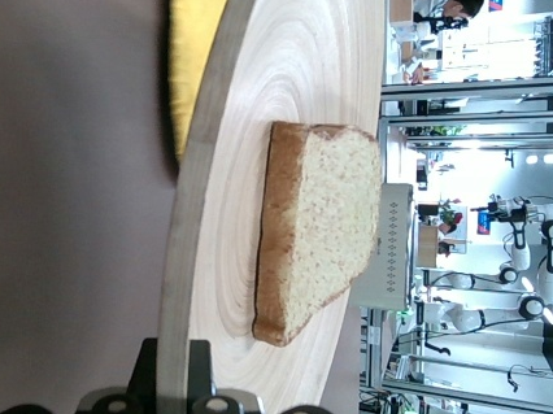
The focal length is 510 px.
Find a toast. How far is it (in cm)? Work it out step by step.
Pixel: (321, 225)
Opposite edges: (309, 320), (328, 125)
Apparent size = sqrt((328 - 309)**2 + (320 - 125)**2) = 196 px
True size ~ 9.9 cm
Depth = focal length * true size / apparent size = 510 * 9.9 / 196 = 25.8 cm
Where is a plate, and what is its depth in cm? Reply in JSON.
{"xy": [295, 36], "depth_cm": 22.6}
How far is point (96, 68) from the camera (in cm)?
36.1
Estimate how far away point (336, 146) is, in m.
0.26
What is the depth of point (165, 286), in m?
0.12
